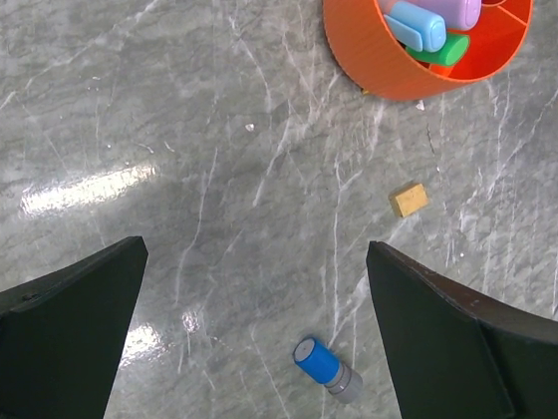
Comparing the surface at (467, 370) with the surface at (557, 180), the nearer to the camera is the surface at (467, 370).
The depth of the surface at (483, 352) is 7 centimeters.
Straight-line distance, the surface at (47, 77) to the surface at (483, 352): 32 centimeters.
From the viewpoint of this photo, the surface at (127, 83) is 30 centimeters away.
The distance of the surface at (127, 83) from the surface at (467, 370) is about 30 centimeters.
